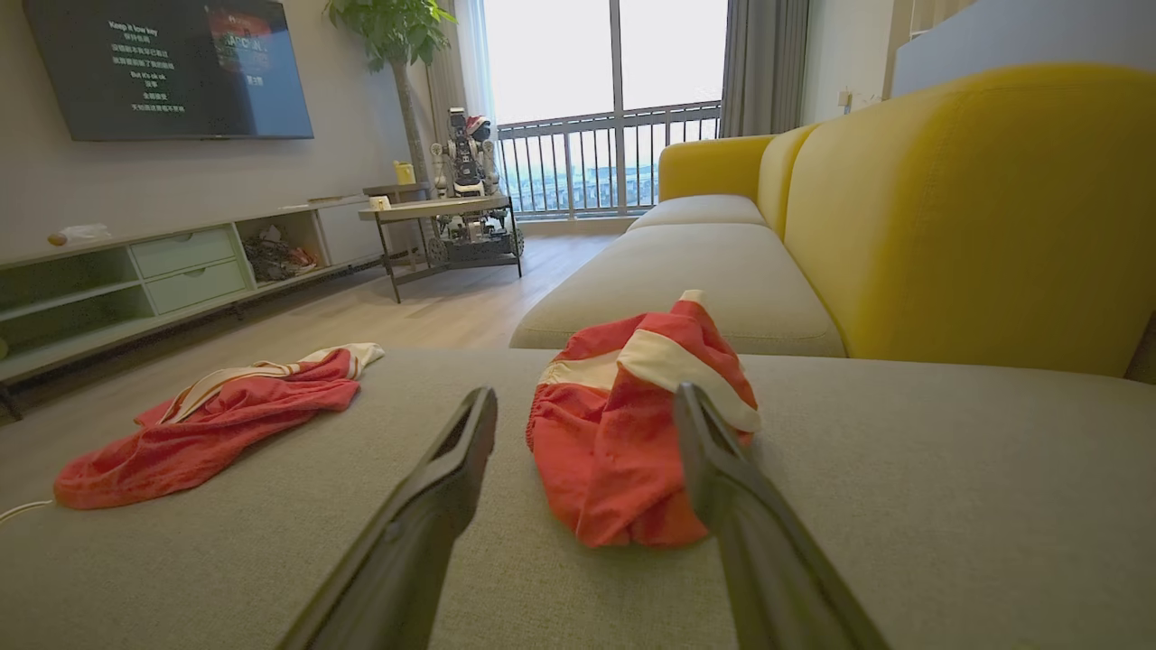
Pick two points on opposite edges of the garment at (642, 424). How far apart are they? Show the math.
True span ~ 16.1 cm
Edges: (605, 324), (686, 544)
Span in the image = sqrt((686 - 605)**2 + (544 - 324)**2) = 234 px
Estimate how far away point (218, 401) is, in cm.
45.5
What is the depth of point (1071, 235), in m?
0.483
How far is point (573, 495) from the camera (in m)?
0.266
